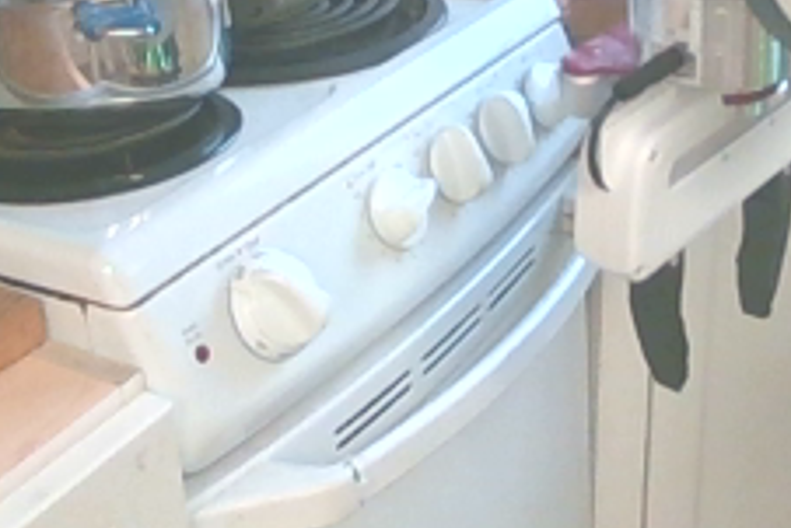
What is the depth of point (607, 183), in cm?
62.9
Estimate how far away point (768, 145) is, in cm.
70.3
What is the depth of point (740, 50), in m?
0.629
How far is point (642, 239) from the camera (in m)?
0.635
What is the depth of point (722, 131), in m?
0.669
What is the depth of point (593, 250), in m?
0.648
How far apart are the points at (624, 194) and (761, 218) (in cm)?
16.1
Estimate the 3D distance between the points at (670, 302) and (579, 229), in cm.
7.5
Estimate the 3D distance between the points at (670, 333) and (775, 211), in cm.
10.0
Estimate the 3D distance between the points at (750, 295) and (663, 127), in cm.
19.9
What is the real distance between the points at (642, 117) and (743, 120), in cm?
8.3
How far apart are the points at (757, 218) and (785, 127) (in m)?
0.065
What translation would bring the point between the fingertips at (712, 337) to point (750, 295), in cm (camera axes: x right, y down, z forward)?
2.7, -2.0, 2.2
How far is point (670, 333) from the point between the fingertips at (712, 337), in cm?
6.6
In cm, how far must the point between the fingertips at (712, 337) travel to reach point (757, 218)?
7.0
